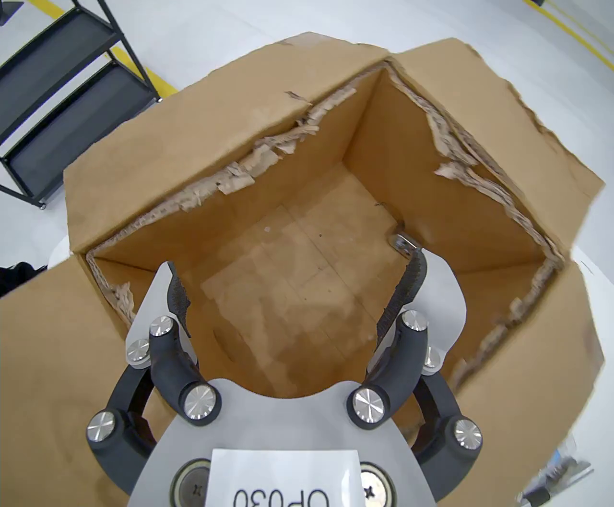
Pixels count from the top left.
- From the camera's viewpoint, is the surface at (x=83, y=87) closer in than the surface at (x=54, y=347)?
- No.
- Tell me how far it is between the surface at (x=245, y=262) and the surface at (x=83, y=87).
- 1376 millimetres.
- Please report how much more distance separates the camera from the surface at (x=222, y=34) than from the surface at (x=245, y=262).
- 880 millimetres.
